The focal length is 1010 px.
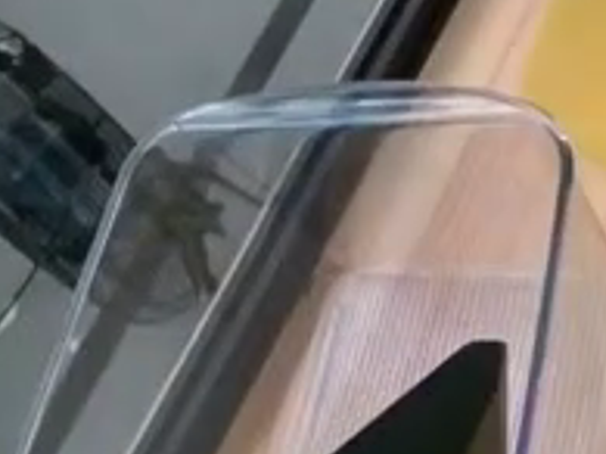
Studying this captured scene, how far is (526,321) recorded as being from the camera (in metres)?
0.350

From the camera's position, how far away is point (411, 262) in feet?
1.274

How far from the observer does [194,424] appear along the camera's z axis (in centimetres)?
40.4

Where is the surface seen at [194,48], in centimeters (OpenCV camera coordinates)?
(-18.9, -33.2, 196.0)

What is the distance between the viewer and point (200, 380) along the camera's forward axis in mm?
407

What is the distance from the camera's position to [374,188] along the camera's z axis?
1.356ft

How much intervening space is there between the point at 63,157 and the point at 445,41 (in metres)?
0.997

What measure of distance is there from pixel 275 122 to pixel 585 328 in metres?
0.119

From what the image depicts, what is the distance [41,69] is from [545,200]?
3.485 feet

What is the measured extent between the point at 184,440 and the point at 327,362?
0.062 metres

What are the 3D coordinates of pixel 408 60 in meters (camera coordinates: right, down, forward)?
(0.045, -0.070, 0.424)

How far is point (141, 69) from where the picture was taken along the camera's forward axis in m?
2.019

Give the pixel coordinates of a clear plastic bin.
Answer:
(318, 365)

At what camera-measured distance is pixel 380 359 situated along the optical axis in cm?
37.9

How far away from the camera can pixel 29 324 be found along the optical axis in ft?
6.093
